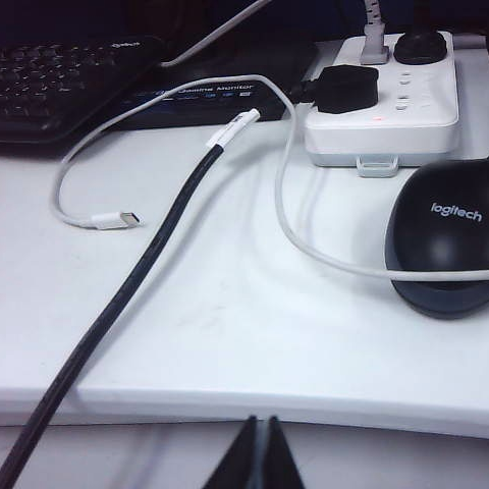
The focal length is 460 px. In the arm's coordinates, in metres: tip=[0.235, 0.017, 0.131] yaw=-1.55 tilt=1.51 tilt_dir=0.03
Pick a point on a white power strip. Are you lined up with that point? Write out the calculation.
White power strip: pixel (382, 96)
Going straight down, the gripper lands: below the picture
Offset right in the picture ≈ 0.052 m
Offset up in the picture ≈ 0.239 m
Picture right, in the arm's axes = (cos(yaw), sin(yaw)) = (cos(-1.55), sin(-1.55)) = (0.021, -1.000)
Picture up, in the arm's axes = (-sin(yaw), cos(yaw)) = (1.000, 0.021)
Move = offset right × picture right + offset up × picture up = 0.052 × (0.021, -1.000) + 0.239 × (1.000, 0.021) = (0.240, -0.047) m
Target = tip + move = (0.235, 0.017) + (0.240, -0.047) = (0.475, -0.030) m
Length of the move = √(0.240² + (-0.047)²) = 0.245 m
Lined up (within 0.02 m)? 0.245 ≥ 0.02, so no
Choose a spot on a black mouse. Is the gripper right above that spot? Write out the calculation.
Black mouse: pixel (467, 234)
Going straight down, the gripper lands: below the picture
Offset right in the picture ≈ 0.067 m
Offset up in the picture ≈ 0.091 m
Picture right, in the arm's axes = (cos(yaw), sin(yaw)) = (cos(-1.55), sin(-1.55)) = (0.021, -1.000)
Picture up, in the arm's axes = (-sin(yaw), cos(yaw)) = (1.000, 0.021)
Move = offset right × picture right + offset up × picture up = 0.067 × (0.021, -1.000) + 0.091 × (1.000, 0.021) = (0.092, -0.065) m
Target = tip + move = (0.235, 0.017) + (0.092, -0.065) = (0.327, -0.048) m
Length of the move = √(0.092² + (-0.065)²) = 0.113 m
Lined up (within 0.02 m)? 0.113 ≥ 0.02, so no
